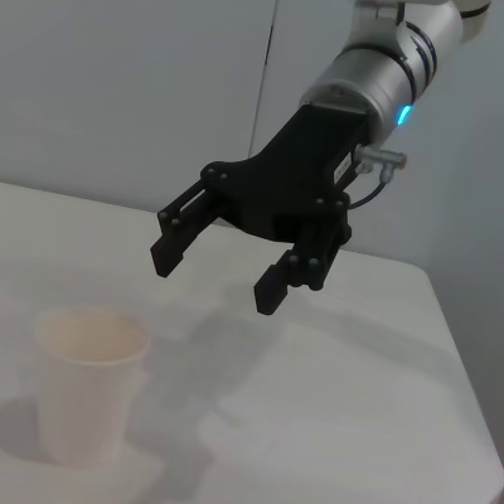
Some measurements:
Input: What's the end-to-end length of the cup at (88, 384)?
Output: I'd guess 99 millimetres.
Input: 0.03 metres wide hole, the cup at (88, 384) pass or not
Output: Nope
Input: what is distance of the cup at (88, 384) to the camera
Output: Around 446 millimetres.
